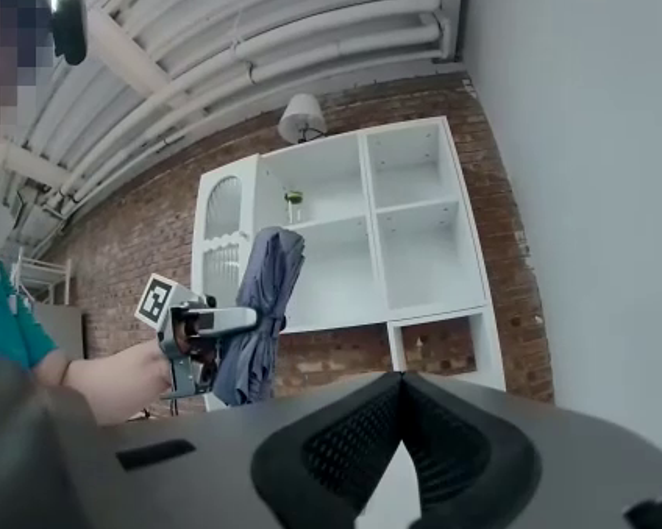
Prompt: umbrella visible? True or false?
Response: True

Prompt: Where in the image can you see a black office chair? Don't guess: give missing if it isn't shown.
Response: missing

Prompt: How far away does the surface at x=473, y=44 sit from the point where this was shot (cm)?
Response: 79 cm

